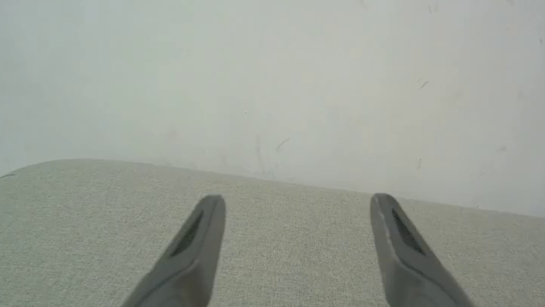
the spot at pixel column 244, row 284 z distance from camera (millimetres):
285
estimated depth of the white wall at column 314, row 27 (millimetres):
519
the spot at pixel column 242, row 136 depth value (millimetres):
609
the spot at pixel column 161, row 163 observed depth (millimetres):
648
true distance the spot at pixel column 306, row 130 to the white wall at column 314, row 27 (millimetres):
158
